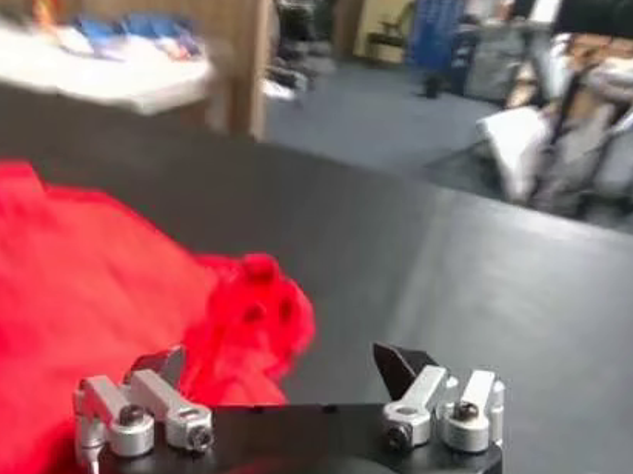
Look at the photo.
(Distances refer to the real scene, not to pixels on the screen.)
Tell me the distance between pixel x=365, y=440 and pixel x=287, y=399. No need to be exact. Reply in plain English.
Going straight from pixel x=365, y=440 to pixel x=287, y=399 covers 13 cm.
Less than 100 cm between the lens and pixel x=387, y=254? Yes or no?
yes
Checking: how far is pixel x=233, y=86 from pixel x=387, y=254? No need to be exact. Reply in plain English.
Between pixel x=233, y=86 and pixel x=387, y=254, the distance is 85 cm.
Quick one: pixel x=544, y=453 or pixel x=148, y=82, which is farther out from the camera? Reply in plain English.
When pixel x=148, y=82 and pixel x=544, y=453 are compared by camera distance, the farther is pixel x=148, y=82.
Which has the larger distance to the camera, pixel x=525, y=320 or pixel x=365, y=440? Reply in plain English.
Checking pixel x=525, y=320 against pixel x=365, y=440, the farther from the camera turns out to be pixel x=525, y=320.
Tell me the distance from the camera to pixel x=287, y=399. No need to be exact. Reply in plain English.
The depth of pixel x=287, y=399 is 28 cm.
